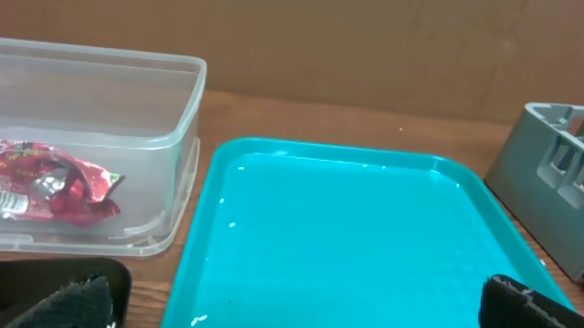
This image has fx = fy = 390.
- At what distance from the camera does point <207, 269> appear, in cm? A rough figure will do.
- 31cm
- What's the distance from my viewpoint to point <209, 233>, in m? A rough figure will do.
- 0.34m
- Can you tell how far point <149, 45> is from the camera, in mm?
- 567mm
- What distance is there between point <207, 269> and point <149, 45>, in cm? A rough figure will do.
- 39cm
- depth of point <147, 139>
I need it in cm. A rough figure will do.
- 26cm
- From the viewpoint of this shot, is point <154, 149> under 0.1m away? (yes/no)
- no
